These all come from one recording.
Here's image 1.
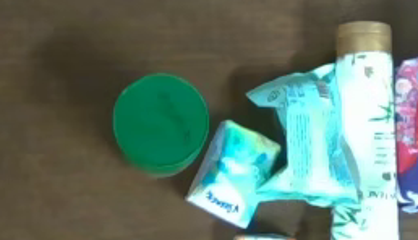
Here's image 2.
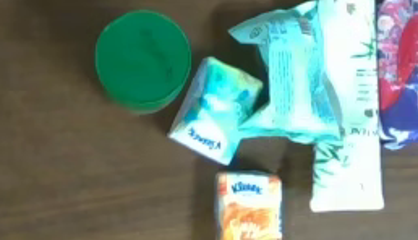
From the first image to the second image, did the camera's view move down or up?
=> Down.
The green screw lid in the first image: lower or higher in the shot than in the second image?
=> Lower.
